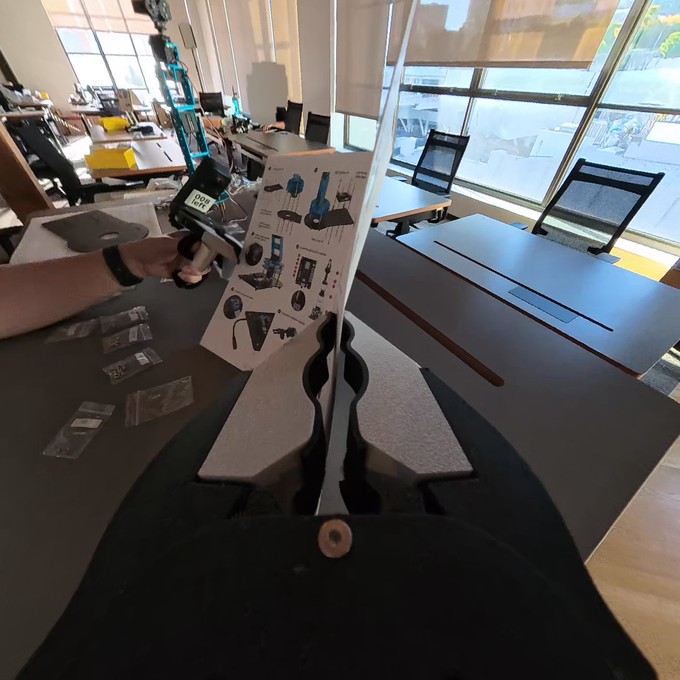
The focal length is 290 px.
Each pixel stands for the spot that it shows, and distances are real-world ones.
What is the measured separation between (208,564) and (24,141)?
141.99 inches

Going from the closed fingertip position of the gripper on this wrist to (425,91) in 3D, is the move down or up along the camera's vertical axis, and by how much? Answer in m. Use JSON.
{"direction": "up", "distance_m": 3.091}

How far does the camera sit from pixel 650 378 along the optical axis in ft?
5.56

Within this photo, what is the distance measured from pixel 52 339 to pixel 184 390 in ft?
0.81

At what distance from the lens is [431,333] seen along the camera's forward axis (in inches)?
17.65

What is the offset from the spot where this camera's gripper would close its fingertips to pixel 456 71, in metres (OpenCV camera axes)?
(1.301, -2.975, 3.025)

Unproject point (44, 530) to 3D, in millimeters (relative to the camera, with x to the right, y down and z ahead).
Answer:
(-256, 165, 247)

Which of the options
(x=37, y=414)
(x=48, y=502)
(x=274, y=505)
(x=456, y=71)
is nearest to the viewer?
(x=274, y=505)

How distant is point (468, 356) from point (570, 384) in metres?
0.13

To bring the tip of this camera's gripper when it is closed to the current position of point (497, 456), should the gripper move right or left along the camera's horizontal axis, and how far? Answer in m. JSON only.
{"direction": "right", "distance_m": 0.039}

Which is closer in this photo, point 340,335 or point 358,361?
point 358,361

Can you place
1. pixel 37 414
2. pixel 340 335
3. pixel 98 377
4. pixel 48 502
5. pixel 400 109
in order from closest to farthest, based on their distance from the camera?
1. pixel 340 335
2. pixel 48 502
3. pixel 37 414
4. pixel 98 377
5. pixel 400 109

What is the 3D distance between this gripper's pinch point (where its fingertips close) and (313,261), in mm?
184

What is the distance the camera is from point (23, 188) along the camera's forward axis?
2.76 m

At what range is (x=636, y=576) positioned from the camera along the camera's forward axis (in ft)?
3.47

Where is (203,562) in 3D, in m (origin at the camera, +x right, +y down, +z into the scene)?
(-0.023, 0.037, 0.047)

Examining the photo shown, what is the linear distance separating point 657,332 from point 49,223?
1.98 metres

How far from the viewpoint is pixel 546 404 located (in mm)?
354

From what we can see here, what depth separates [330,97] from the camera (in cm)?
456.0

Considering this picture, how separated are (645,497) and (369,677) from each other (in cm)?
192.8

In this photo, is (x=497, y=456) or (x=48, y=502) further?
(x=48, y=502)

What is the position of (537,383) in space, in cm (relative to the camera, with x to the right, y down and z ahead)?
(26.2, 5.8, 37.9)

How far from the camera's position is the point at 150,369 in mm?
381

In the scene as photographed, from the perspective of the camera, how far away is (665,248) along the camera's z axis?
7.657ft

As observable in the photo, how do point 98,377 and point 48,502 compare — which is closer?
point 48,502

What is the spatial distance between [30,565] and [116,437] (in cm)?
11.0

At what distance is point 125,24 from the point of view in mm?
4953
